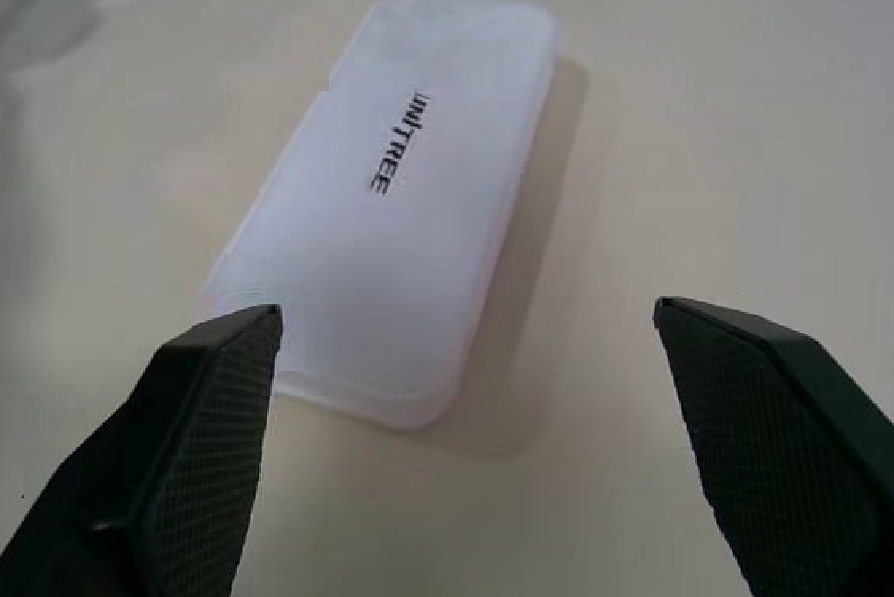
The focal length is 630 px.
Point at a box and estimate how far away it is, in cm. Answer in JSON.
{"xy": [408, 245], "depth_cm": 17.1}
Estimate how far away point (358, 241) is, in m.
0.170
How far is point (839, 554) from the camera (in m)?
0.060
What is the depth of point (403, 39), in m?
0.217
